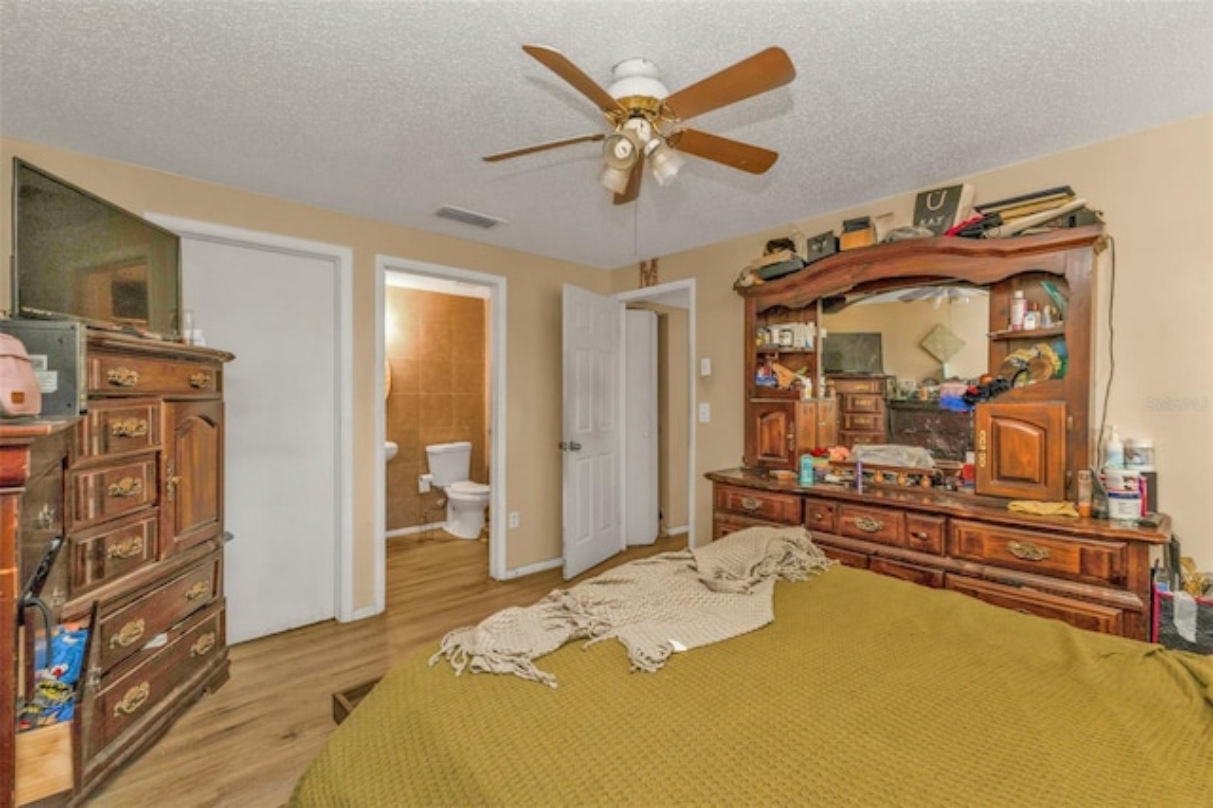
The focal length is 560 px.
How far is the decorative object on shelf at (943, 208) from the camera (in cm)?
261.7
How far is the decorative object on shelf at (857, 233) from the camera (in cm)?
290.1
